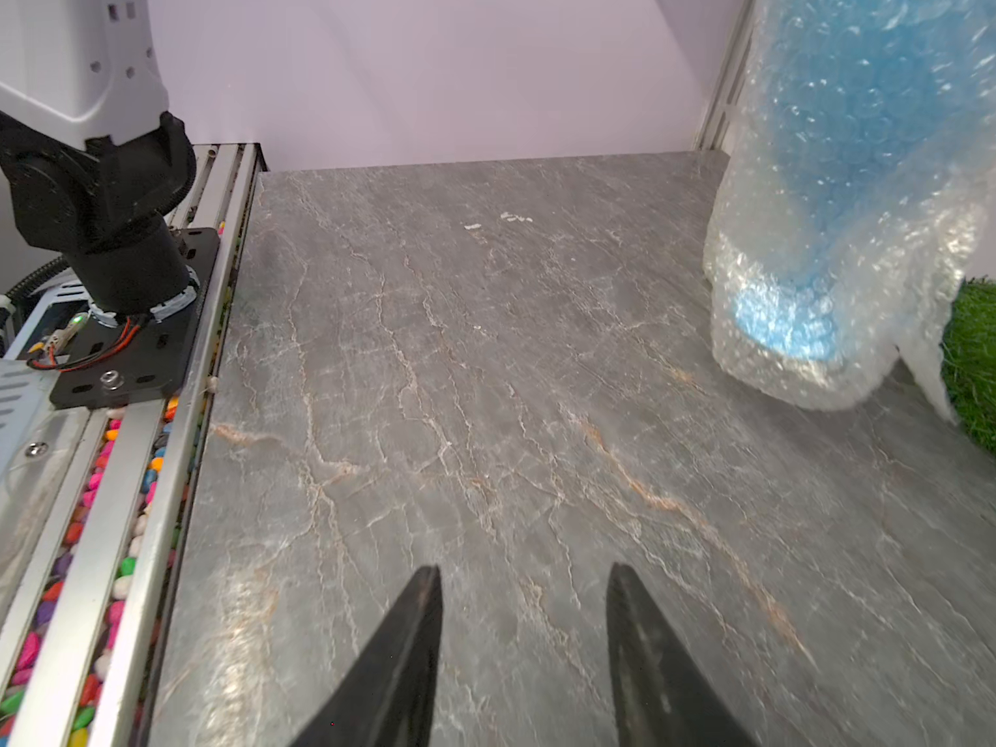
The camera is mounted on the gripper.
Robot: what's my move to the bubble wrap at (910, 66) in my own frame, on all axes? 13.3 cm right; 10.1 cm up; 11.4 cm forward
